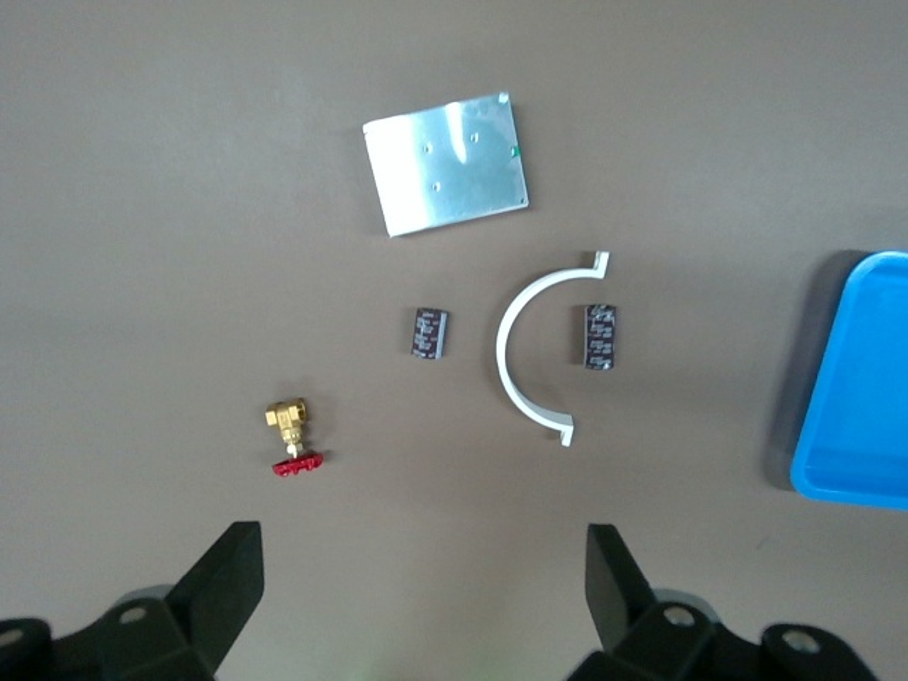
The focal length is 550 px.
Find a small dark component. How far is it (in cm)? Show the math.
Position in the image: (430, 319)
Opposite edges: (425, 358), (432, 309)
Apparent size = sqrt((432 - 425)^2 + (358 - 309)^2) = 49 px
Physical size ≈ 4.9 cm
Distance = focal length * physical size / apparent size = 550 * 4.9 / 49 = 55.0 cm
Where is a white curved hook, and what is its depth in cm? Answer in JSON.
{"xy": [559, 422], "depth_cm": 56.5}
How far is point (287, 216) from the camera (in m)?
0.53
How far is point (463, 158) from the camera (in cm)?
48.5
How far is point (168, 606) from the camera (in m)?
0.11
